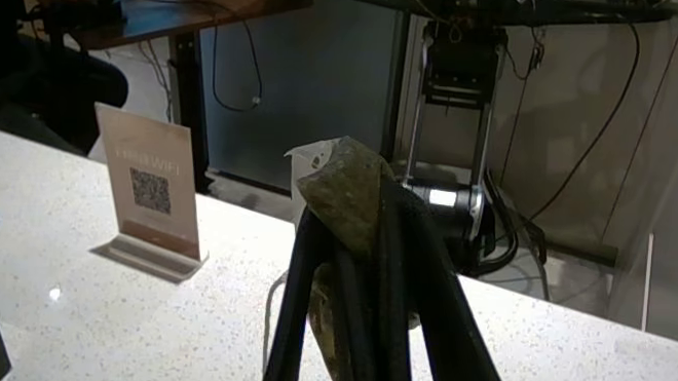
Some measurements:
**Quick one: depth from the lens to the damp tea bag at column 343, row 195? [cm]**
Around 12.3 cm.

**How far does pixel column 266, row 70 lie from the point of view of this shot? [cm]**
Around 188.6 cm.

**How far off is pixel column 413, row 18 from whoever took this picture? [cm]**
Around 172.6 cm.

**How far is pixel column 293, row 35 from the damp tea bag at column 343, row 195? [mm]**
Around 1743 mm.

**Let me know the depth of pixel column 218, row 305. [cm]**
Around 60.9 cm.

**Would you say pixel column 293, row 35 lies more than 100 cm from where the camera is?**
Yes.

